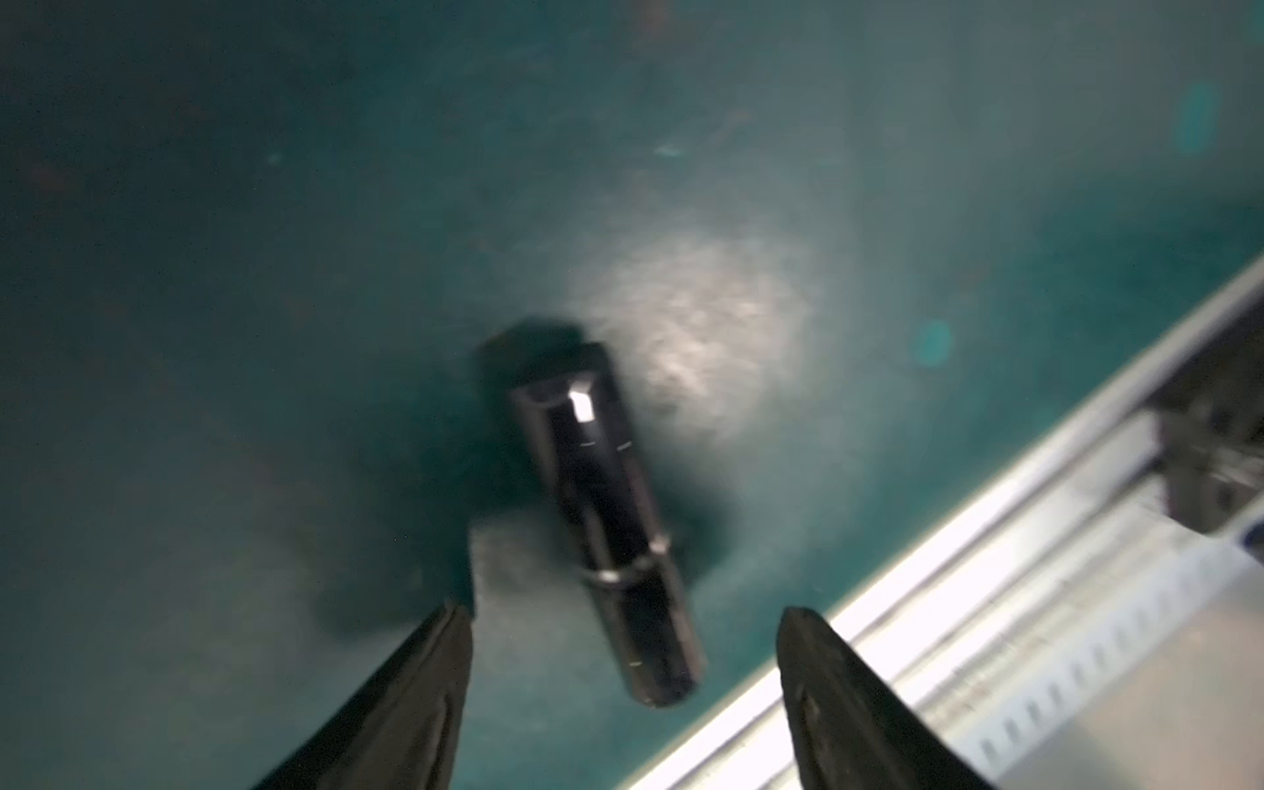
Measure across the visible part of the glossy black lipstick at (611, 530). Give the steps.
Actual size ≈ 1.8 cm
Opposite edges: (577, 544), (659, 512)
Size in pixels = √((659 − 577)² + (544 − 512)²) = 88 px
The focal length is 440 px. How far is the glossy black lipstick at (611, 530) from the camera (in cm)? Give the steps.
Depth = focal length × actual size ÷ size in pixels = 440 × 1.8 ÷ 88 = 9.0 cm
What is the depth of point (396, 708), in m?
0.068
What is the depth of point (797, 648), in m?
0.086
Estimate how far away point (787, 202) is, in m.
0.090
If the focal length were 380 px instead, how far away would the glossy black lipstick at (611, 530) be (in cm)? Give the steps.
Depth = focal length × actual size ÷ size in pixels = 380 × 1.8 ÷ 88 = 7.8 cm
